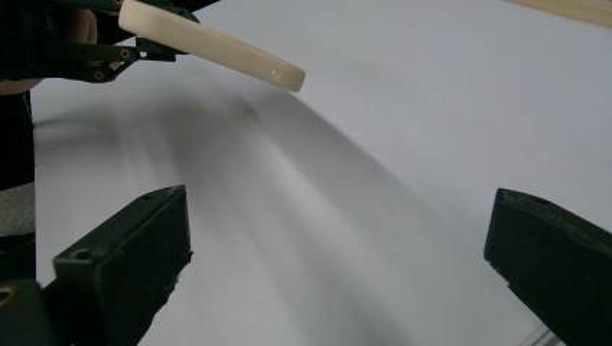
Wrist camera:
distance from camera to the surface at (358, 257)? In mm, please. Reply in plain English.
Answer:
It's 189 mm away.
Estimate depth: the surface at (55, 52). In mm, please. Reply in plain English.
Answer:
193 mm.
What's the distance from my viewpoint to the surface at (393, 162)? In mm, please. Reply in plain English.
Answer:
Estimated at 230 mm.
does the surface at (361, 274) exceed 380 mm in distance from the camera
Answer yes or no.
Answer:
No.
